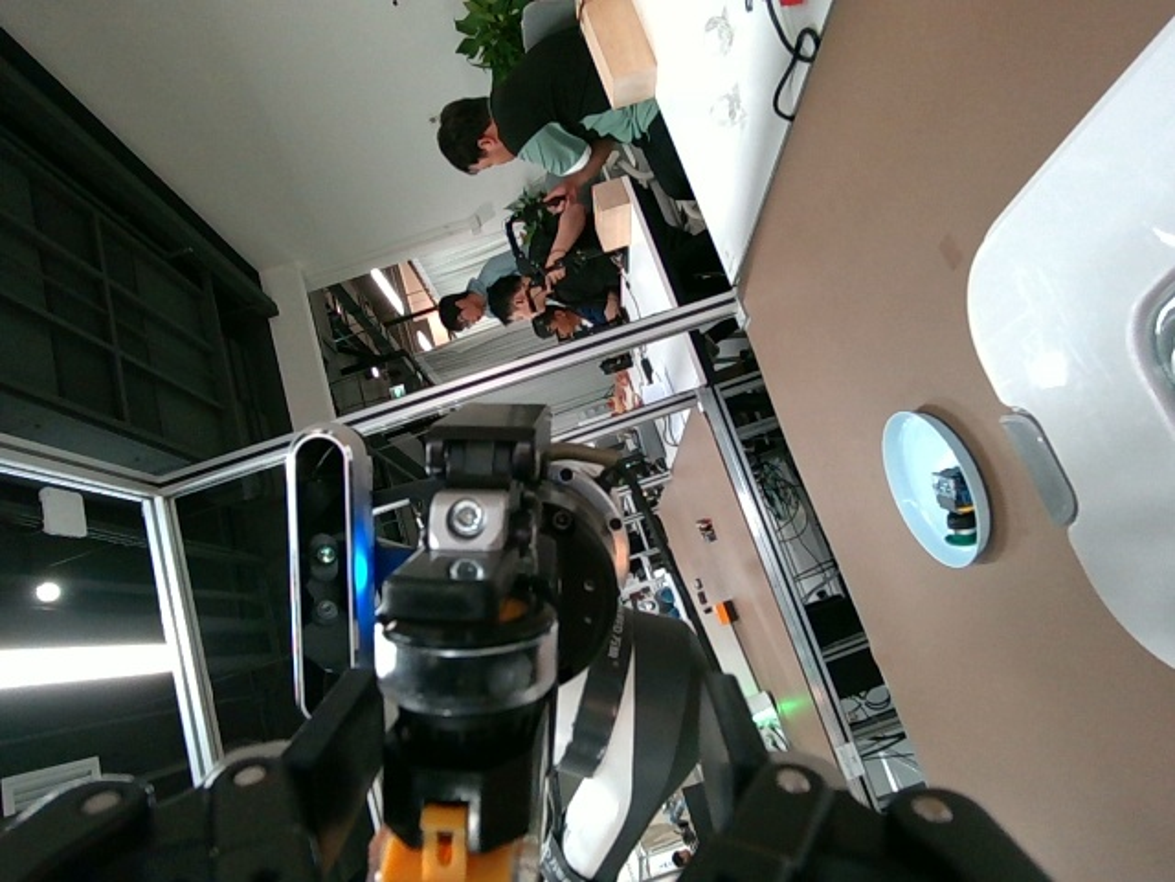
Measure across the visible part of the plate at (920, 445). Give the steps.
Physical size ≈ 18.3 cm
Edge pixels: (899, 412), (974, 561)
Size in the image = √((974 - 899)² + (561 - 412)²) = 167 px
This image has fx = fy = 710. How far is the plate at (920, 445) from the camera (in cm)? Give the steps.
Depth = focal length × physical size / size in the image = 710 × 18.3 / 167 = 77.8 cm
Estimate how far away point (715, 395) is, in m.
2.030
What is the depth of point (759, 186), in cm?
106.3
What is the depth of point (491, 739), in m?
0.150
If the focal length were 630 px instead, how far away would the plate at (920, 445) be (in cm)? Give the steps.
Depth = focal length × physical size / size in the image = 630 × 18.3 / 167 = 69.0 cm
